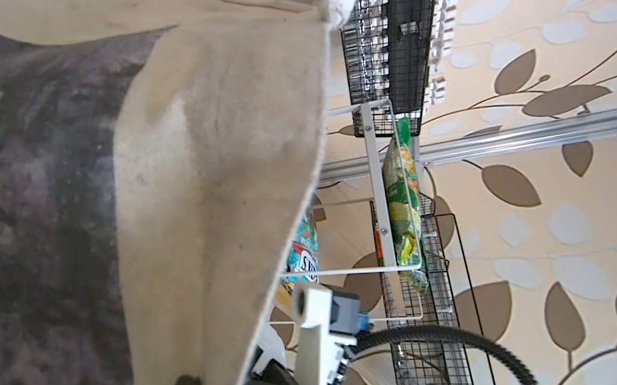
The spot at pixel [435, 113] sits 0.906 m from the camera.
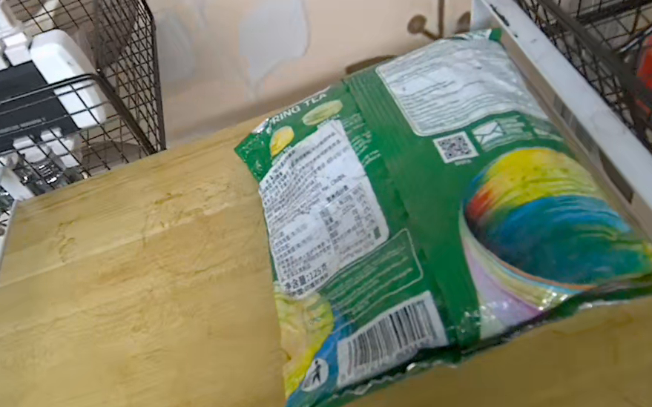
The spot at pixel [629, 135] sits 0.189 m from the camera.
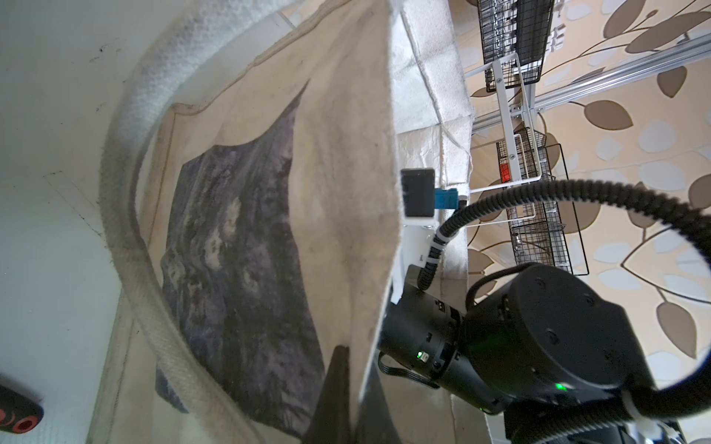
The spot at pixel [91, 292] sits 0.217 m from the camera.
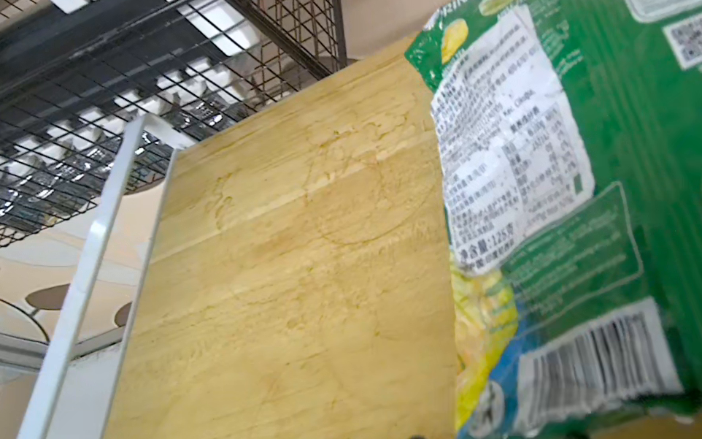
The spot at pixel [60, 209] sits 0.359 m from the camera.
